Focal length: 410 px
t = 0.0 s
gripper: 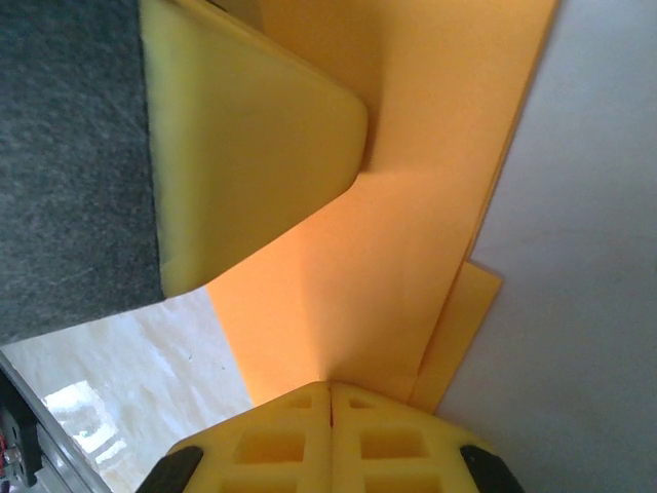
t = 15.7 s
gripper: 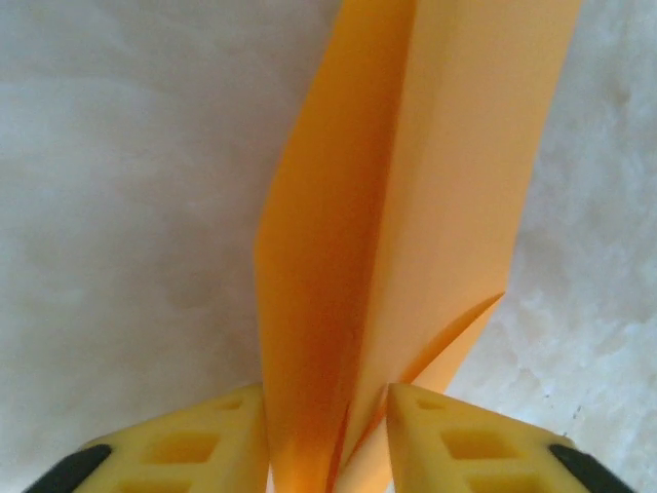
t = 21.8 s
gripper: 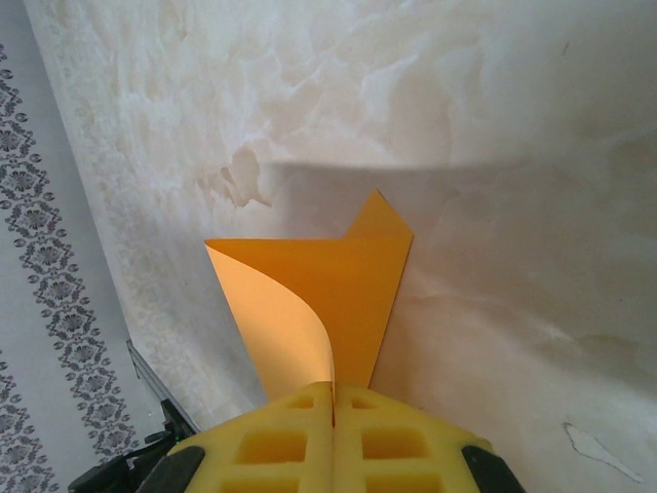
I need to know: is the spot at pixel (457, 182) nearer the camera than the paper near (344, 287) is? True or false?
true
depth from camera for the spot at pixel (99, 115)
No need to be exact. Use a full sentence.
The camera depth at the spot at pixel (99, 115) is 0.37 m.
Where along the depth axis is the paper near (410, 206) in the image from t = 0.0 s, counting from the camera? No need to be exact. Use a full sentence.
The camera depth at the paper near (410, 206) in the image from t = 0.0 s is 0.07 m.
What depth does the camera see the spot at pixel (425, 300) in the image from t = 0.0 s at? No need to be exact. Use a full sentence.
The distance from the camera to the spot at pixel (425, 300) in the image from t = 0.0 s is 0.07 m.
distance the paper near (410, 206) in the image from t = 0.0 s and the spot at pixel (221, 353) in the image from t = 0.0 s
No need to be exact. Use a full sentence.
The real-world distance between the paper near (410, 206) in the image from t = 0.0 s and the spot at pixel (221, 353) in the image from t = 0.0 s is approximately 0.08 m.
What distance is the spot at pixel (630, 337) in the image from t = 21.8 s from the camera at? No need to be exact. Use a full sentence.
The spot at pixel (630, 337) in the image from t = 21.8 s has a depth from the camera of 0.08 m.
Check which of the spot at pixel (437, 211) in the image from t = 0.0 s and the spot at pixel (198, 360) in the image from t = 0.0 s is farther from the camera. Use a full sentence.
Depth comparison of the spot at pixel (437, 211) in the image from t = 0.0 s and the spot at pixel (198, 360) in the image from t = 0.0 s: the farther is the spot at pixel (198, 360) in the image from t = 0.0 s.
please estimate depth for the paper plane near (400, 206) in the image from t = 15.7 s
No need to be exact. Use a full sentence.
The paper plane near (400, 206) in the image from t = 15.7 s is at a depth of 0.11 m.
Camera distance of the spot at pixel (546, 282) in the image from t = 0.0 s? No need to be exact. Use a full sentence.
Measured from the camera, the spot at pixel (546, 282) in the image from t = 0.0 s is 0.06 m away.
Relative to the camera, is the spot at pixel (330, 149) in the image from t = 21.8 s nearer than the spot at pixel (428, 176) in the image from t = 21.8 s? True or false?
false
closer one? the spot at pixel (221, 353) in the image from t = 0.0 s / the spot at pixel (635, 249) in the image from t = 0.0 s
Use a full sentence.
Of the two, the spot at pixel (221, 353) in the image from t = 0.0 s and the spot at pixel (635, 249) in the image from t = 0.0 s, the one nearest the camera is the spot at pixel (635, 249) in the image from t = 0.0 s.
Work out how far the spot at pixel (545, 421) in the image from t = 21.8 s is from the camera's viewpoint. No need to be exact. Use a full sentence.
Along the camera's viewing axis, the spot at pixel (545, 421) in the image from t = 21.8 s is 0.10 m out.
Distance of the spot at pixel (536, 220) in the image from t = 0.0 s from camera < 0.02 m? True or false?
false
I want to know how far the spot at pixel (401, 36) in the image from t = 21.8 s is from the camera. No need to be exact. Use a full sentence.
The distance from the camera to the spot at pixel (401, 36) in the image from t = 21.8 s is 0.10 m.
